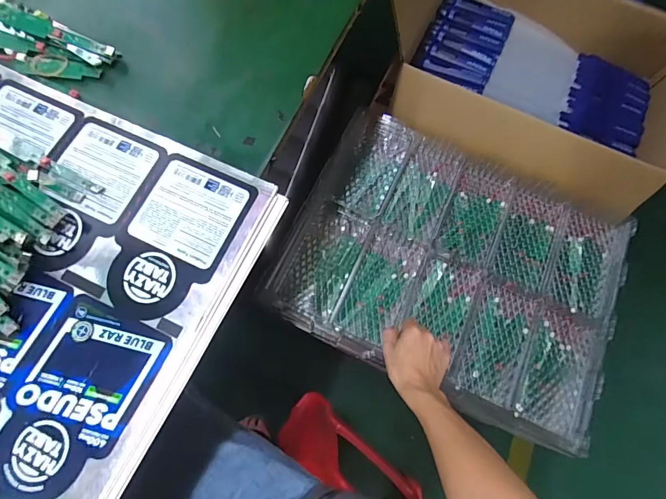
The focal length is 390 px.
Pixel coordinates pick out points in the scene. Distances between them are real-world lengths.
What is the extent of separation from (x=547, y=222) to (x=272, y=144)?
572 millimetres

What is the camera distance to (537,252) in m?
0.70

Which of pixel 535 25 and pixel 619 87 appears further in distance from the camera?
pixel 535 25

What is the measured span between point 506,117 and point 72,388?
0.82 meters

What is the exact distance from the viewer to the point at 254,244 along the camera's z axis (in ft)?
1.12

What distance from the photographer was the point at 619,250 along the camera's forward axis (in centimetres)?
69.7

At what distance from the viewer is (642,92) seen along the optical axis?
0.91m

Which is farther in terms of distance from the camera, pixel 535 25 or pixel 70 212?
pixel 535 25

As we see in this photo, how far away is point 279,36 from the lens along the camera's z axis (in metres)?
0.42

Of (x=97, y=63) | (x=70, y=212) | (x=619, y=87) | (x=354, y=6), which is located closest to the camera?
(x=70, y=212)

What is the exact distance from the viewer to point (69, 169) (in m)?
0.36

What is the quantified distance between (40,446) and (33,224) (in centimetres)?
17.4

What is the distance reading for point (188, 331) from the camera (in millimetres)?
320

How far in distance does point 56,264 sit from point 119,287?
0.06 m

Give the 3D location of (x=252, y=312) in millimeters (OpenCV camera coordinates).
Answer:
(-220, 172, 1075)

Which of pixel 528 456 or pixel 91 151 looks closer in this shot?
pixel 91 151

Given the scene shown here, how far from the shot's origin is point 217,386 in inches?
41.17

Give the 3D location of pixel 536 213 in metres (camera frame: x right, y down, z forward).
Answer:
(0.385, -0.069, 0.723)

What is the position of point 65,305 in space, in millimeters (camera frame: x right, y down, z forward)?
(-221, 46, 328)

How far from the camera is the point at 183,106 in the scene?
15.88 inches

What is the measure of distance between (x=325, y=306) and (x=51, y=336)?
408mm

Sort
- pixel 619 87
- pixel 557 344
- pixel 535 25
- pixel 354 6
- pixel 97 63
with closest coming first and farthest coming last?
pixel 97 63
pixel 354 6
pixel 557 344
pixel 619 87
pixel 535 25

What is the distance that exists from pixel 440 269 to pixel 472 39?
604 millimetres
